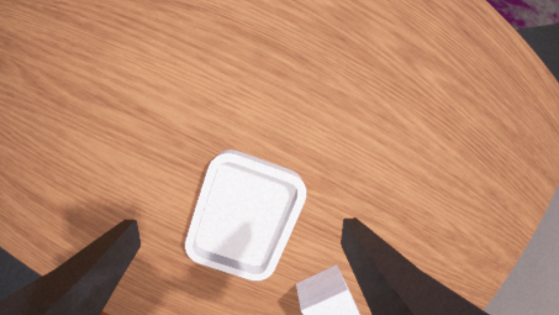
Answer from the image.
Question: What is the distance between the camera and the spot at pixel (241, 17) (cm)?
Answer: 23.1cm

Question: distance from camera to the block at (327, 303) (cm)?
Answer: 23.8cm

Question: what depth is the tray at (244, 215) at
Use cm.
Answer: 26.1cm

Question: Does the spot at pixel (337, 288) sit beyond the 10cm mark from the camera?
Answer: yep

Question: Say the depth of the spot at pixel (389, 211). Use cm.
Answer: 27.3cm

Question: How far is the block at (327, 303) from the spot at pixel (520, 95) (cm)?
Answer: 30.0cm

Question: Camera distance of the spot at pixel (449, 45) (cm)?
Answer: 24.5cm

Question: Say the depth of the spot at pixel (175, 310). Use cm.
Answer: 28.1cm

